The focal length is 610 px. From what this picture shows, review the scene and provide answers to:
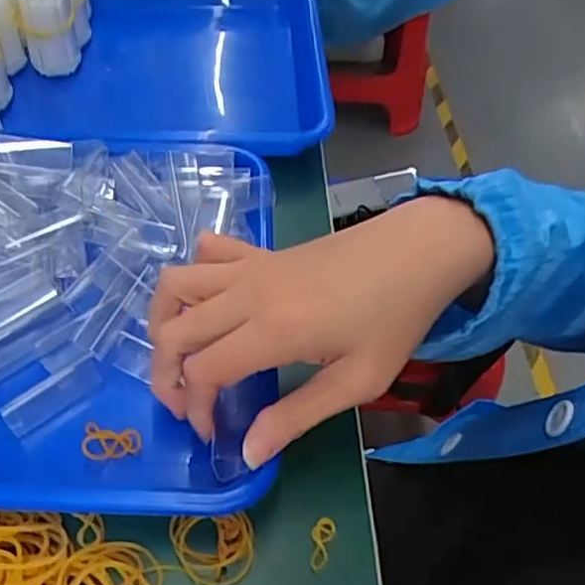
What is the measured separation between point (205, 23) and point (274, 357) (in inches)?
16.20

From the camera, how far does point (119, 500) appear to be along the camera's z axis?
24.1 centimetres

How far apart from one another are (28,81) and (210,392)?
347 mm

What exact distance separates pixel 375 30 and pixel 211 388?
4.873 ft

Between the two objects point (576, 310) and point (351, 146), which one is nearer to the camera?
point (576, 310)

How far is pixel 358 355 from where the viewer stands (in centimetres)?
25.4

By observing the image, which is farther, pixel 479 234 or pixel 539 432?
pixel 539 432

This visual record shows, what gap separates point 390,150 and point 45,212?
4.899 feet

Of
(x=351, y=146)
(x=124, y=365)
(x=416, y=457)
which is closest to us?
(x=124, y=365)

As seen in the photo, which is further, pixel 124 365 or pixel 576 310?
pixel 576 310

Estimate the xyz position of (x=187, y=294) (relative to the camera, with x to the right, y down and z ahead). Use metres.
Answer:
(-0.047, 0.001, 0.271)

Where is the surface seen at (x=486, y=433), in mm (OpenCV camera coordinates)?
(117, 88, 385)

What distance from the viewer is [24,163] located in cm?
35.2

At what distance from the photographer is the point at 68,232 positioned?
335 millimetres

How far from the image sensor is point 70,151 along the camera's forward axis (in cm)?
36.0

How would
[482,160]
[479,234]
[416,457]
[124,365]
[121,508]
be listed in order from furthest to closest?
[482,160]
[416,457]
[124,365]
[479,234]
[121,508]

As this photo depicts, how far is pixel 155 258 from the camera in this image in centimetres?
33.6

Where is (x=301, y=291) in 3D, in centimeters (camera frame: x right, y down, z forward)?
(0.3, 0.0, 25.0)

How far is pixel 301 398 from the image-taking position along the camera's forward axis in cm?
25.8

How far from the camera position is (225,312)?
0.843 feet

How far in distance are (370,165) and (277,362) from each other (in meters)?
1.533

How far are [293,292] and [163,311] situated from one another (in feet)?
0.200

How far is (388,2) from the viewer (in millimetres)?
1525
